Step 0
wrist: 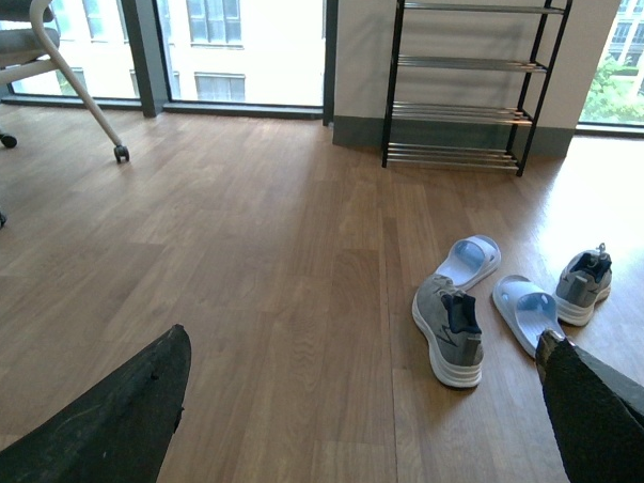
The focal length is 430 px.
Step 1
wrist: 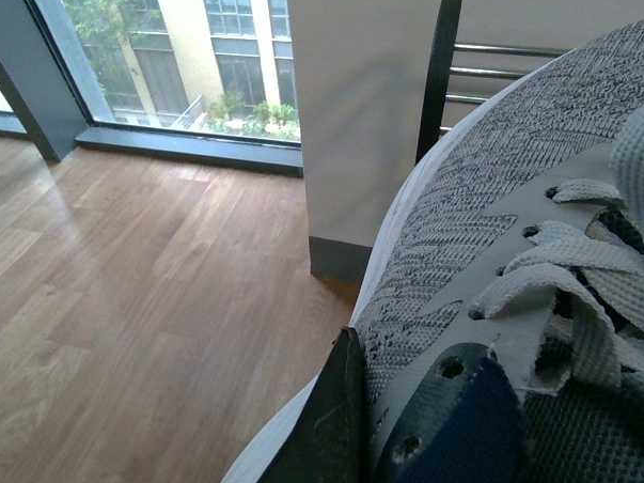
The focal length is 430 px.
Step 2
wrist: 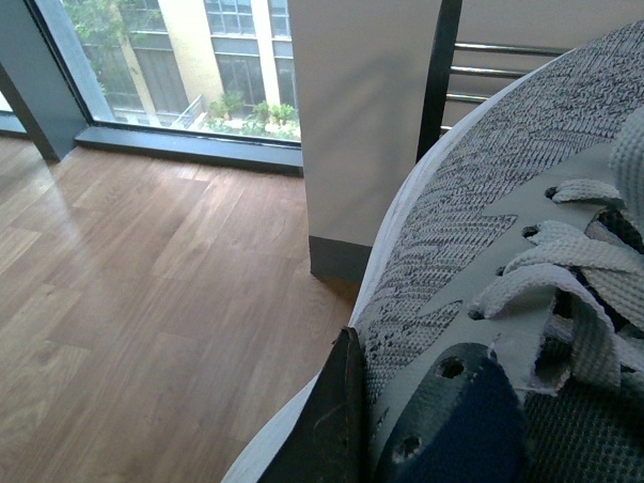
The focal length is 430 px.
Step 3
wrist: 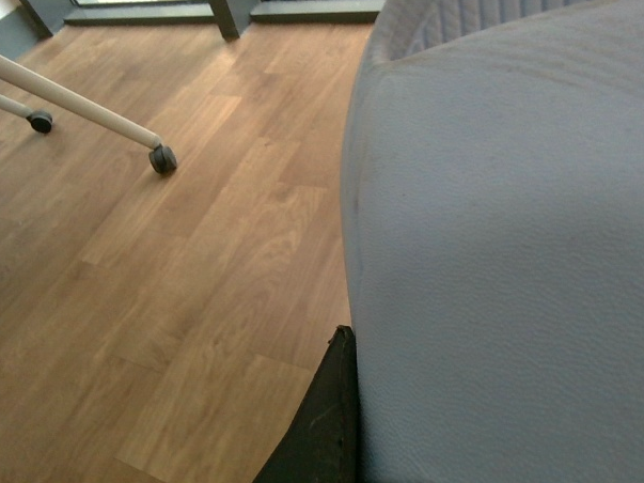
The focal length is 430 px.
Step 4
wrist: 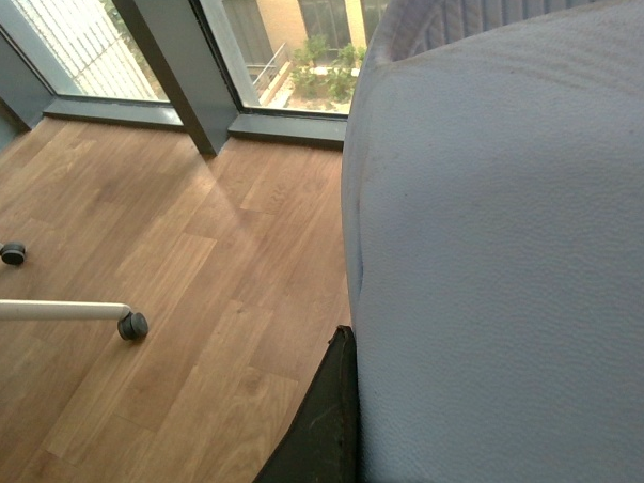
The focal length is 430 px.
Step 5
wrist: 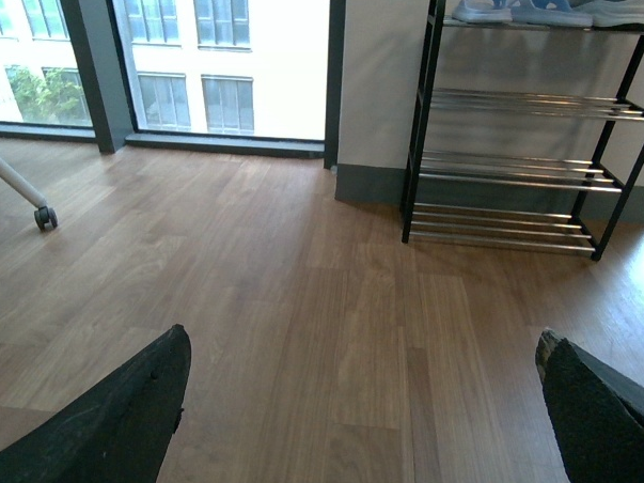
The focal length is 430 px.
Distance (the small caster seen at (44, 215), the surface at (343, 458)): 105.5 cm.
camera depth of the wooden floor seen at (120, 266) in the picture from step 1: 96.3 cm.
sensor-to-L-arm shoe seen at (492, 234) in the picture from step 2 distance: 9.2 cm.
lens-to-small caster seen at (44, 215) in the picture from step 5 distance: 117.4 cm.
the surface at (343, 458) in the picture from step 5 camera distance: 61.4 cm.
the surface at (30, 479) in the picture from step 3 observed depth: 60.7 cm.
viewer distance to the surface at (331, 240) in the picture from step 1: 81.1 cm.
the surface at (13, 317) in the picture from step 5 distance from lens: 86.0 cm.
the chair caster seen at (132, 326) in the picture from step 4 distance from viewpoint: 84.0 cm.
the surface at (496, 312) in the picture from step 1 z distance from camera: 7.4 cm.
